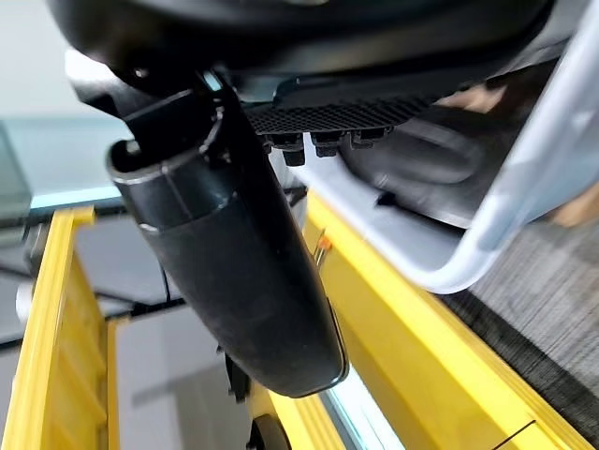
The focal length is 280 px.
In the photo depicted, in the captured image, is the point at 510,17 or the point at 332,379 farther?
the point at 332,379

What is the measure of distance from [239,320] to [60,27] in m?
0.065

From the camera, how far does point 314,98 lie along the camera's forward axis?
0.207 feet

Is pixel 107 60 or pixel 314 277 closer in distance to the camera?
pixel 107 60

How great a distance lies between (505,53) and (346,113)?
33mm

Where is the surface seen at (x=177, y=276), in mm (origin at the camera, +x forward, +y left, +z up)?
(64, 28, -10)

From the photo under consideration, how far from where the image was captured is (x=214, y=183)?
0.054m

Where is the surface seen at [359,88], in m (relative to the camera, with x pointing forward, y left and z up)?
(0.059, -0.013, 0.030)

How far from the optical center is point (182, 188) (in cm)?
5.3

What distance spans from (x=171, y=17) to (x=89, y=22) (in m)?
0.012

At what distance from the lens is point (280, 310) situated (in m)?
0.072

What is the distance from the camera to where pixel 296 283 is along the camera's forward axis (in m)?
0.072

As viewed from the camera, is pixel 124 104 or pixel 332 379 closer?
pixel 124 104

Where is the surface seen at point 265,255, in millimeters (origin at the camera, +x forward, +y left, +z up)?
(64, 8, -5)

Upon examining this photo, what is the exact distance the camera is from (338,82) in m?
0.057

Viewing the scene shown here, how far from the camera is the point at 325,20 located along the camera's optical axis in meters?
0.046

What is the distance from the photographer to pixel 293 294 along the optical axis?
0.073m

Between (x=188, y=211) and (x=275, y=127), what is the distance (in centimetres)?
3.7

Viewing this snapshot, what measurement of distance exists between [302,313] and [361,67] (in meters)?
0.059

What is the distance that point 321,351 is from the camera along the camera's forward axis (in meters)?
0.085

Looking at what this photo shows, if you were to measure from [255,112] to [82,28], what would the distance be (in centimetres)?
3.5
